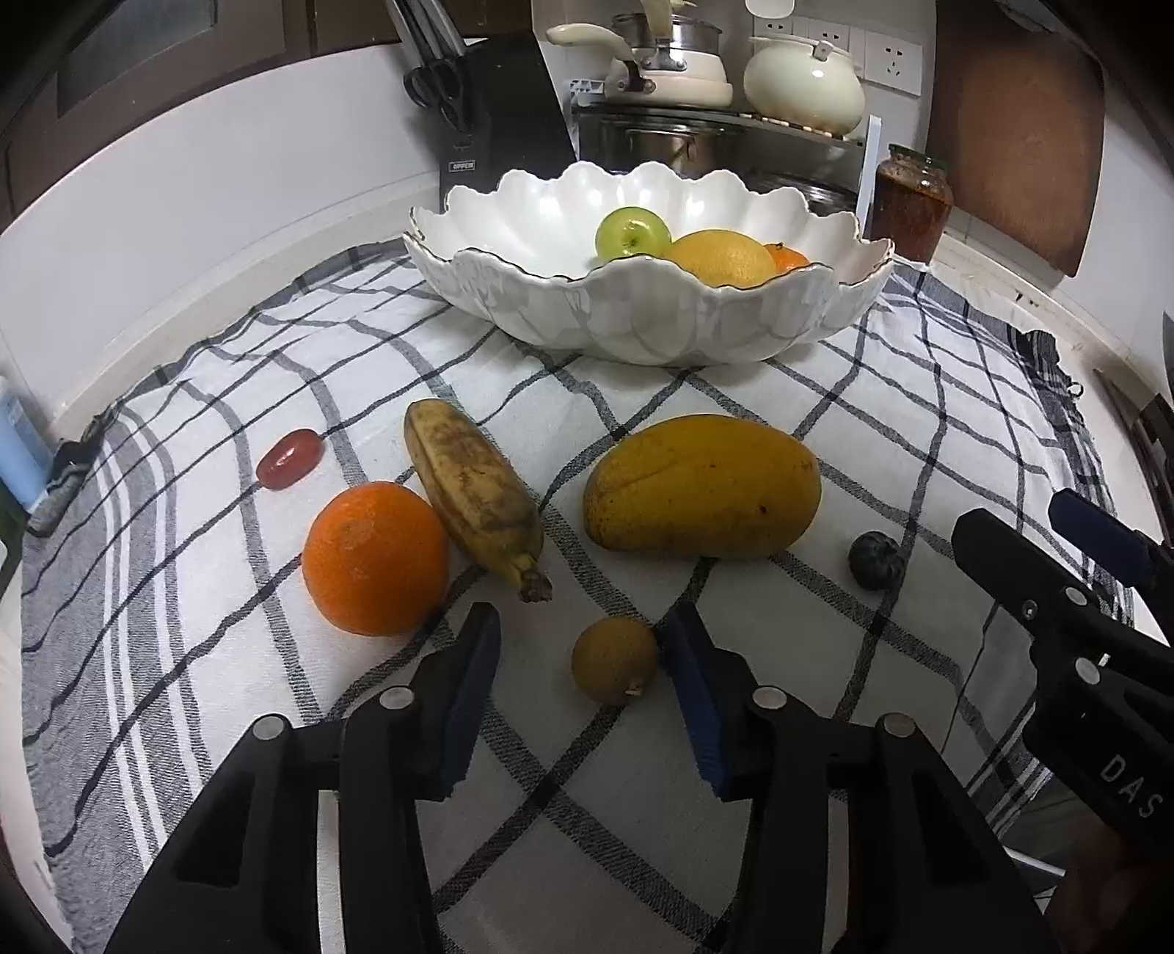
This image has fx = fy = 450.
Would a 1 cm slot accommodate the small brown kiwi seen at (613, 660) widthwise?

No

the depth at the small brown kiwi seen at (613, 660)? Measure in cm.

10.4 cm

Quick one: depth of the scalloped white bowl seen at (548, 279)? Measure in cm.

14.8 cm

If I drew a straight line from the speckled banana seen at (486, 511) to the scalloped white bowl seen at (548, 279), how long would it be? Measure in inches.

3.4 in

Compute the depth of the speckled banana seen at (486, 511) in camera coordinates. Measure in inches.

5.0 in

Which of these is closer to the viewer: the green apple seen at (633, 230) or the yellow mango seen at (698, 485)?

The yellow mango

